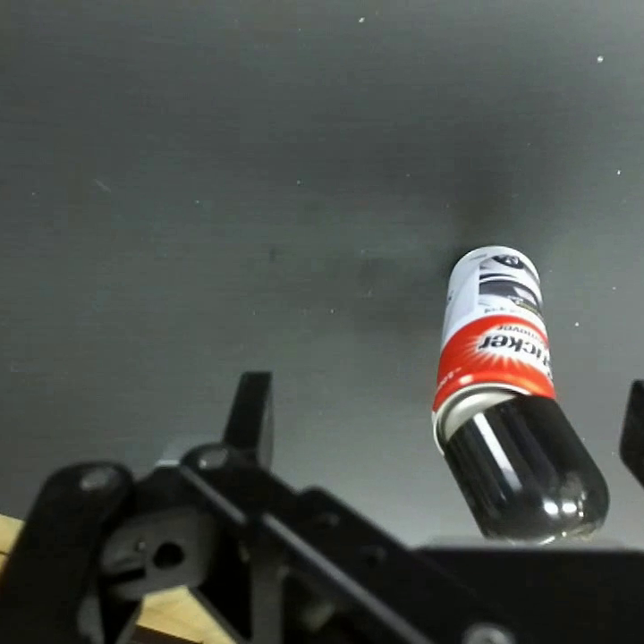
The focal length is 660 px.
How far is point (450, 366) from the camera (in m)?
0.302
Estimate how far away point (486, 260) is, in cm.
37.5
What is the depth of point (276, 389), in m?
0.483
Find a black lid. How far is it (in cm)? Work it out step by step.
Location: (526, 472)
Opposite edges: (493, 406), (558, 537)
Size in pixels = sqrt((558 - 493)**2 + (537 - 406)**2) = 146 px
True size ~ 5.4 cm
Distance from the camera = focal length * true size / size in pixels = 660 * 5.4 / 146 = 24.4 cm
